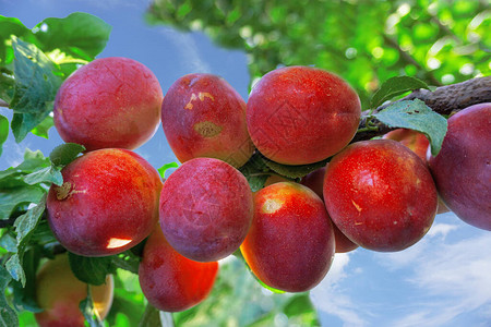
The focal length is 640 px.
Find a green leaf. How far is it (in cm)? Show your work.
Location: (32, 87)
Opposite edges: (23, 138), (33, 45)
Apparent span = sqrt((33 - 23)^2 + (138 - 45)^2) = 94 px
True span ≈ 4.2 cm
Depth = focal length * true span / apparent span = 640 * 4.2 / 94 = 28.6 cm
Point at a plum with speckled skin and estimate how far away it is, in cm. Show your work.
Location: (104, 203)
Opposite edges: (55, 235), (154, 168)
Apparent span = sqrt((154 - 55)^2 + (235 - 168)^2) = 120 px
True span ≈ 4.7 cm
Depth = focal length * true span / apparent span = 640 * 4.7 / 120 = 25.1 cm
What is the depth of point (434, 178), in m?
0.249
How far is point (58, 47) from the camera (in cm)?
32.9
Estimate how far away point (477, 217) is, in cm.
24.1
